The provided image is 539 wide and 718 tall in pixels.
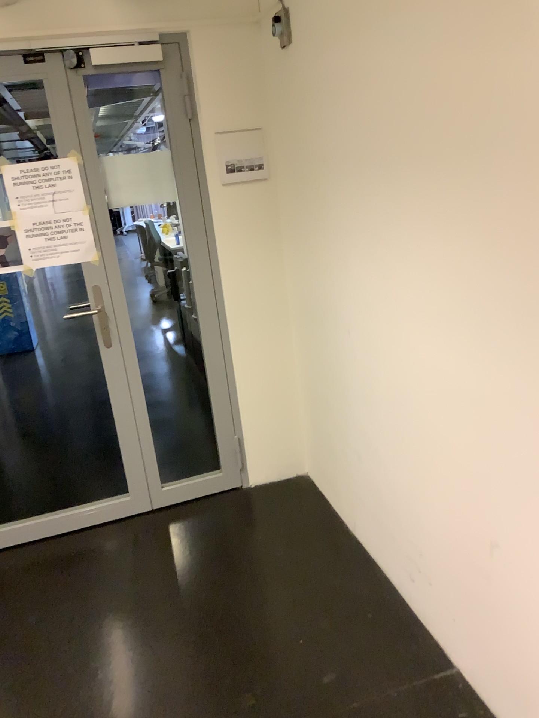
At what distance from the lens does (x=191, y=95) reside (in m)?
2.50

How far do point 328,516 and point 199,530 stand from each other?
0.59 metres

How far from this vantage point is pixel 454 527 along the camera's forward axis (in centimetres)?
170

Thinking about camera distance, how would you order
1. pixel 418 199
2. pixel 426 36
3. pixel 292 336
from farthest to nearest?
pixel 292 336, pixel 418 199, pixel 426 36

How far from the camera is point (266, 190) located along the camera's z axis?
268 cm

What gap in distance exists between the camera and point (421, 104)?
57.4 inches

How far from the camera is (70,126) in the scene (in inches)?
94.5

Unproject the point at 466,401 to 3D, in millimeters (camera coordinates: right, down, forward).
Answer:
(504, 127, 1519)

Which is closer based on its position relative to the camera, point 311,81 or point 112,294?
point 311,81

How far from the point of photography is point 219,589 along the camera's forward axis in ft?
7.66

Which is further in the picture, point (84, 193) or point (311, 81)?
point (84, 193)

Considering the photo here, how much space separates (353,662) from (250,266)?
1665mm

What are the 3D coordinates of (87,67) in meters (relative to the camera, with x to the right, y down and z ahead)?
(-0.72, -1.13, 2.37)

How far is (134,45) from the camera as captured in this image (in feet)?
7.75

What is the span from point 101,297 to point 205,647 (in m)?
1.48

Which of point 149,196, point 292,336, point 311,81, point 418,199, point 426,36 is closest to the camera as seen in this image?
point 426,36

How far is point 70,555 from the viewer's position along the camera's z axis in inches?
104

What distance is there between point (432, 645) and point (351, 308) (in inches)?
45.7

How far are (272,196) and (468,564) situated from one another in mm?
1736

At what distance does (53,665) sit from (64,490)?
115 centimetres

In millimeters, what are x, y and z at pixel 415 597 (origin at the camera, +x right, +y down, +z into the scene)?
(507, 848, 2051)

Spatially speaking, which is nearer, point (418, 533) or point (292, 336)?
point (418, 533)

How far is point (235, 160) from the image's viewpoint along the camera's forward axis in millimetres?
2609
